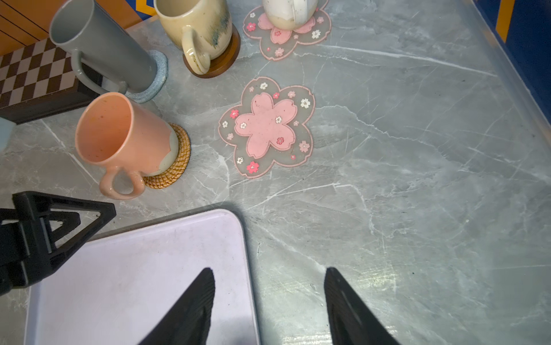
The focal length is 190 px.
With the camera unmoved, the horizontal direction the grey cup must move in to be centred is right.
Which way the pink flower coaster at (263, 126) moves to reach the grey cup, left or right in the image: left.
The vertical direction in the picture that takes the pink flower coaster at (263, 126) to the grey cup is up.
